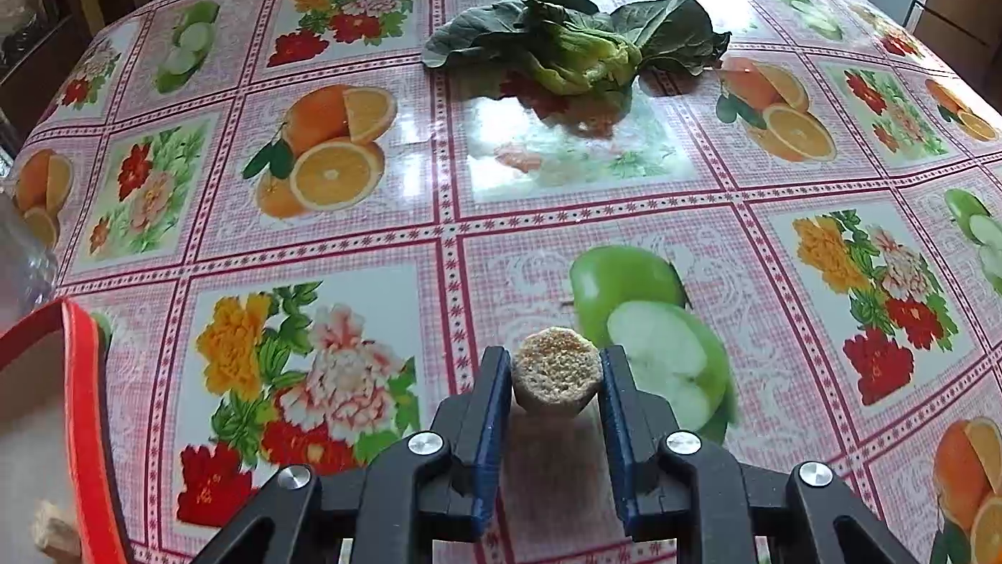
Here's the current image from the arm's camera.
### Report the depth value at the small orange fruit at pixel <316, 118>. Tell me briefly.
About 198 millimeters from the camera.

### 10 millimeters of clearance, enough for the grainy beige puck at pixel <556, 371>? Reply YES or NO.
NO

